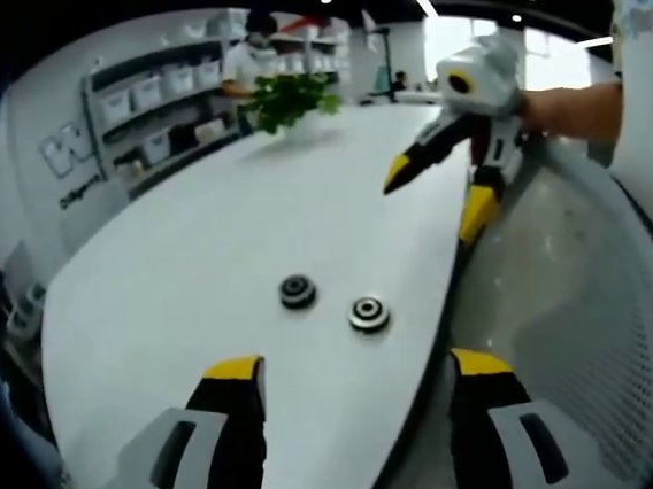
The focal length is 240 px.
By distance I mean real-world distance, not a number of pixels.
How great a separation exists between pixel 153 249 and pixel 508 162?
641 mm

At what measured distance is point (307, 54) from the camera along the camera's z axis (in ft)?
8.472

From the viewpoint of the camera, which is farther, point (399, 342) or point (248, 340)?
point (248, 340)

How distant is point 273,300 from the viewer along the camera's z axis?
292mm

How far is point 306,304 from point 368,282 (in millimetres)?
78

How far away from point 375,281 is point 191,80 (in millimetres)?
2384

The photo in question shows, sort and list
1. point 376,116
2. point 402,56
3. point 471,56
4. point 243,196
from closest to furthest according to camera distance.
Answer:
point 471,56
point 243,196
point 376,116
point 402,56

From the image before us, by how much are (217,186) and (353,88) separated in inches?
169.72

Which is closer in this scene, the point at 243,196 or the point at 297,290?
the point at 297,290

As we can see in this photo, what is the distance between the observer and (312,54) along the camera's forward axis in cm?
280.3

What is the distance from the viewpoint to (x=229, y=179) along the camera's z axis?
708 mm

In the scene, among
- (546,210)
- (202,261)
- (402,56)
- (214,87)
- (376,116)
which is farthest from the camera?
(402,56)

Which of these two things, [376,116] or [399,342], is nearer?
[399,342]

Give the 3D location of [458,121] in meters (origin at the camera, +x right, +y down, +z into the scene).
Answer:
(0.135, -0.131, 0.207)

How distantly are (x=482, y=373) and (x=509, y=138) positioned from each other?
20.1cm

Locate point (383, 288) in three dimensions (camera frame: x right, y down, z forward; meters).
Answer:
(0.065, 0.052, 0.275)

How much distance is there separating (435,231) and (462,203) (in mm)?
110

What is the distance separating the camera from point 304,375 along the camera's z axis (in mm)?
208

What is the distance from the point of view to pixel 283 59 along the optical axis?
2435 millimetres

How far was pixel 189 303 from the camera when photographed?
1.017ft

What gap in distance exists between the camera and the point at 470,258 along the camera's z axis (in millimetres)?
296

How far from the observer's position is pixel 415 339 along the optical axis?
8.51 inches

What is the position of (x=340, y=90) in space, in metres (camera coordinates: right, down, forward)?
(0.187, -2.674, 3.635)
